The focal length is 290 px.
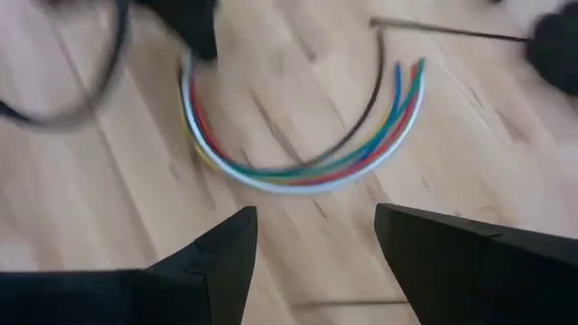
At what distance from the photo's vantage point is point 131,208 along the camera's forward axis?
0.932 ft

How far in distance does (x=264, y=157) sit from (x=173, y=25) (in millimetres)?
139

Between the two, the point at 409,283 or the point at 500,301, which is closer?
the point at 500,301

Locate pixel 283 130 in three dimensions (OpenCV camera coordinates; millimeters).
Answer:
(-6, -35, 295)

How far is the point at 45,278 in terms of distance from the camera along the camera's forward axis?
0.033 metres

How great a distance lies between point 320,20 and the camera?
1.033ft

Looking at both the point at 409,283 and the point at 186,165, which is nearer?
the point at 409,283

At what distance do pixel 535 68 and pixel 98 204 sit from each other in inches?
18.29

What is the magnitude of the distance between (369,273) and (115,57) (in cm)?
34.2

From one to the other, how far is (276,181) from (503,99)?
24.7 centimetres

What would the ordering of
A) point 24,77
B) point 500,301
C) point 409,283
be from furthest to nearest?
point 24,77, point 409,283, point 500,301

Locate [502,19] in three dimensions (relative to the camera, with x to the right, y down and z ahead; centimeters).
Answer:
(23.0, -15.7, 31.1)

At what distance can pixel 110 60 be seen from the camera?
0.310 m

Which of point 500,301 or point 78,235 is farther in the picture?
point 78,235

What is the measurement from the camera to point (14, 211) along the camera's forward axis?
0.935 feet

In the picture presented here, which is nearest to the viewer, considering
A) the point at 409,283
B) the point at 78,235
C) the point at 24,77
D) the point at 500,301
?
the point at 500,301

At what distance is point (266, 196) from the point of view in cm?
28.4

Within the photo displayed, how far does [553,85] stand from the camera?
0.968 ft

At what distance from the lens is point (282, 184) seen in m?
0.286

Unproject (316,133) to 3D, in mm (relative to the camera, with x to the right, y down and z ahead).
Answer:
(28, -32, 294)

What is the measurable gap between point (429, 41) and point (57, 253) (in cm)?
43.2

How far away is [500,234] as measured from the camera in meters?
0.061

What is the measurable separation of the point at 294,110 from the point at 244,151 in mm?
66
